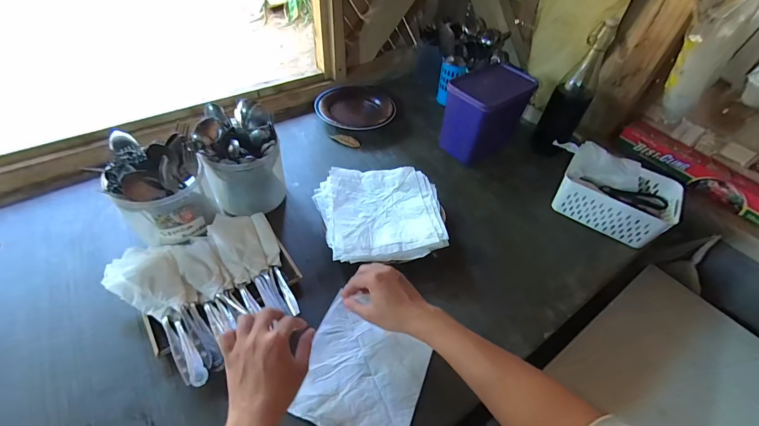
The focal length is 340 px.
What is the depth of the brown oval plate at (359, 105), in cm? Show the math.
Opposite edges: (314, 108), (396, 108)
True size ~ 22.2 cm
Apparent size = 396 - 314 = 82 px
Distance from the camera = focal length * true size / apparent size = 340 * 22.2 / 82 = 92.0 cm
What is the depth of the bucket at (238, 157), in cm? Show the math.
Opposite edges: (241, 98), (241, 215)
True size ~ 22.3 cm
Apparent size = 215 - 98 = 117 px
Distance from the camera = focal length * true size / apparent size = 340 * 22.3 / 117 = 64.8 cm
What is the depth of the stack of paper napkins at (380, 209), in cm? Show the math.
Opposite edges: (317, 209), (443, 209)
True size ~ 23.9 cm
Apparent size = 443 - 317 = 126 px
Distance from the camera = focal length * true size / apparent size = 340 * 23.9 / 126 = 64.5 cm
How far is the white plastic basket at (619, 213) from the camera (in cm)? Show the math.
Opposite edges: (566, 169), (679, 221)
True size ~ 26.3 cm
Apparent size = sqrt((679 - 566)**2 + (221 - 169)**2) = 124 px
Distance from the camera = focal length * true size / apparent size = 340 * 26.3 / 124 = 72.1 cm
